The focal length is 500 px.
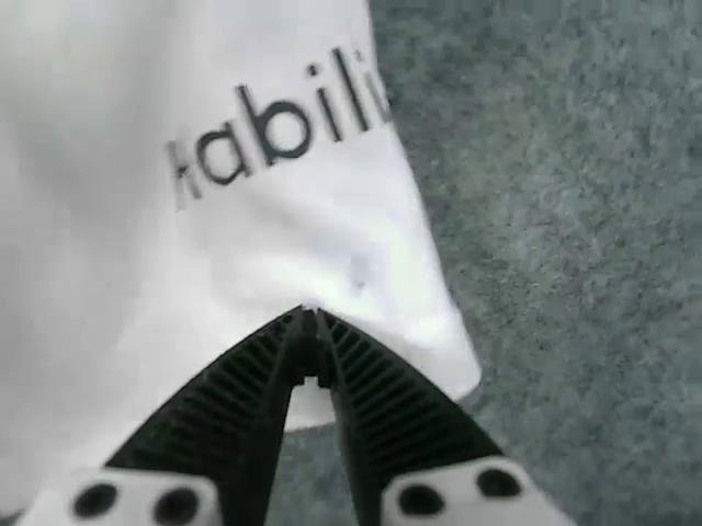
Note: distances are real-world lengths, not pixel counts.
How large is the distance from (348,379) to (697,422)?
0.487 ft

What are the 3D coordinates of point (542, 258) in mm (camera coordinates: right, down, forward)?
(63, 0, 159)

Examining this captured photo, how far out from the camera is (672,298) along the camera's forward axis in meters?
0.165

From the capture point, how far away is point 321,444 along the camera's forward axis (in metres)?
0.173

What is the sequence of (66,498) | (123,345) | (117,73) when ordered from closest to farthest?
(66,498) < (117,73) < (123,345)

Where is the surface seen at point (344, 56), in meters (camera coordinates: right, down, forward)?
(0.000, -0.056, 0.140)

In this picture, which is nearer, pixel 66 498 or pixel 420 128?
pixel 66 498

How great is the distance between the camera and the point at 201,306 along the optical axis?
0.149 metres

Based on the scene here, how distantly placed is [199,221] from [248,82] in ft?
0.139

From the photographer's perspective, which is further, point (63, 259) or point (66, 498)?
point (63, 259)

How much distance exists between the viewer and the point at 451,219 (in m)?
0.154

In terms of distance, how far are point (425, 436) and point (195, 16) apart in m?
0.122

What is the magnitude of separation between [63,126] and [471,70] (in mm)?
118

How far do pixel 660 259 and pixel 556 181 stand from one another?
4.5 centimetres

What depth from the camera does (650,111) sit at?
14.9 cm

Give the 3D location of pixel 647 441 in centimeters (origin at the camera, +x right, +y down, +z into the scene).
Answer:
(10.8, 6.6, 17.9)

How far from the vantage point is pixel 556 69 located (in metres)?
0.144

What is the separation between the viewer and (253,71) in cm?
14.1

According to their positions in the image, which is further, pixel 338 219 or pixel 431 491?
pixel 338 219

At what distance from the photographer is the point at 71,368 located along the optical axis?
163 mm

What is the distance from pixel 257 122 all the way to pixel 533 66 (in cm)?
8.1

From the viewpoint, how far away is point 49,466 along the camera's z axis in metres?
0.171

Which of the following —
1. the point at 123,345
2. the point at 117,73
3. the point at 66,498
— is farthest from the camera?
the point at 123,345
